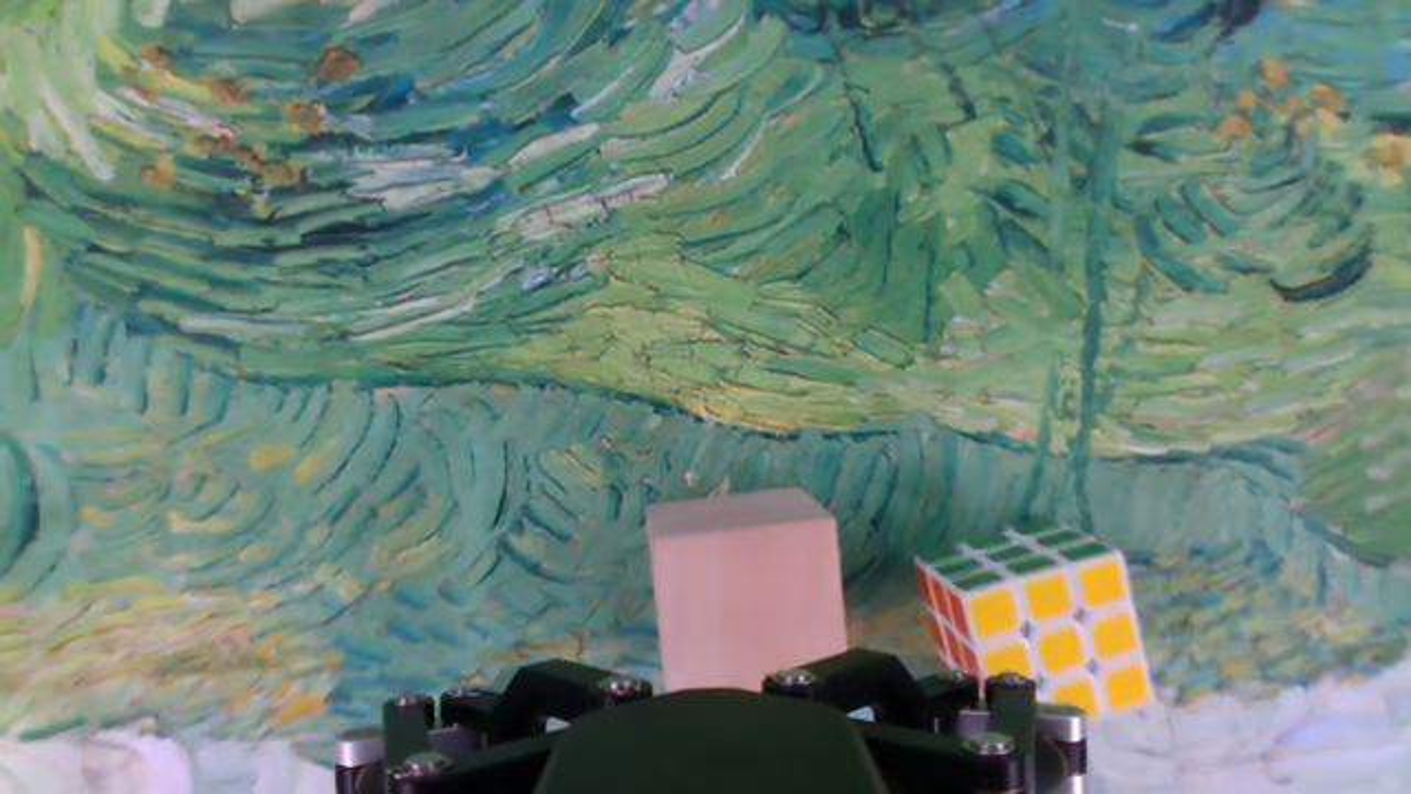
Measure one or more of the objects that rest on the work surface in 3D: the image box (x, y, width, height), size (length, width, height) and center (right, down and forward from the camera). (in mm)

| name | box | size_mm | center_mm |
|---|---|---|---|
| Rubik's cube | [915, 525, 238, 190] | [59, 58, 57] | [111, 78, 354] |

